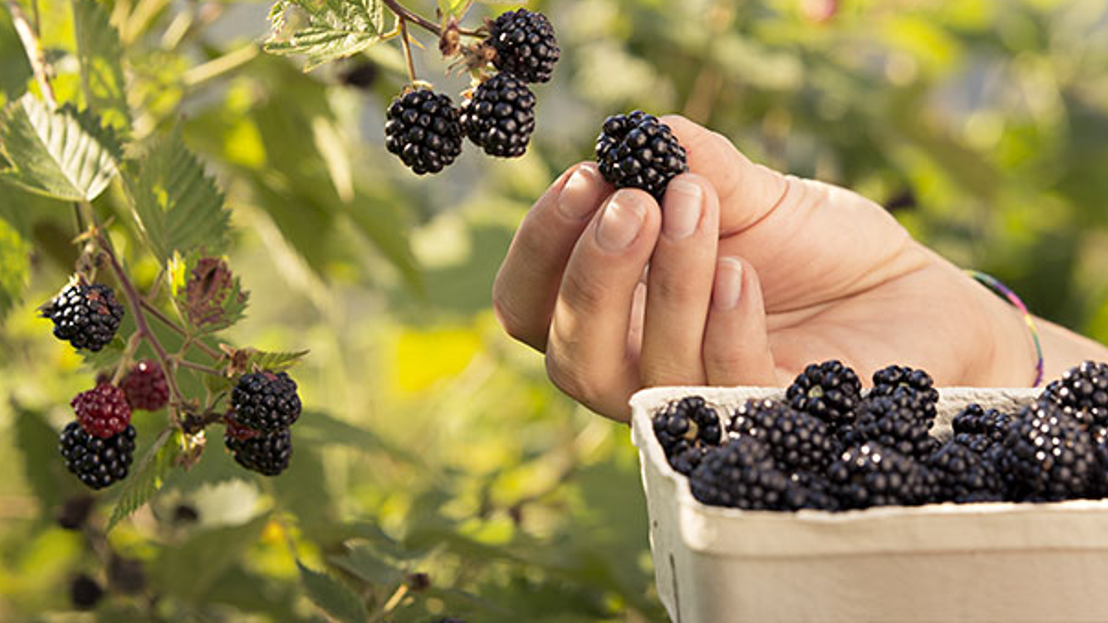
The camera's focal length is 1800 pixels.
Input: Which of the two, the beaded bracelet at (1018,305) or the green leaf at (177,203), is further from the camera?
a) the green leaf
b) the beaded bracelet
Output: b)
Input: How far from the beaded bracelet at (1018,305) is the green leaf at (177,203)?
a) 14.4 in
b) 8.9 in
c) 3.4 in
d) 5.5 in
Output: b)
